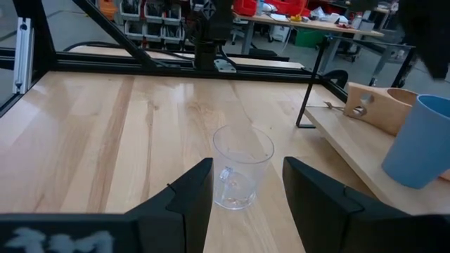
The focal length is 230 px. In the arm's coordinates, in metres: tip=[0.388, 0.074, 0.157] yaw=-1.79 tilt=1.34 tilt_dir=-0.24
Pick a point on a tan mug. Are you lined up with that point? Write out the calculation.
Tan mug: at (380, 105)
Going straight down, the gripper lands: below the picture
Gap right in the picture ~ 0.277 m
Gap up in the picture ~ 0.279 m
Picture right, in the arm's axes = (cos(yaw), sin(yaw)) = (cos(-1.79), sin(-1.79)) = (-0.217, -0.976)
Picture up, in the arm's axes = (-sin(yaw), cos(yaw)) = (0.976, -0.217)
Move = gap right * picture right + gap up * picture up = 0.277 * (-0.217, -0.976) + 0.279 * (0.976, -0.217) = (0.212, -0.331) m
New position = tip + move = (0.388, 0.074) + (0.212, -0.331) = (0.600, -0.257) m
Length of the move = sqrt(0.212**2 + (-0.331)**2) = 0.393 m
Lined up (within 0.02 m)? 0.393 >= 0.02, so no
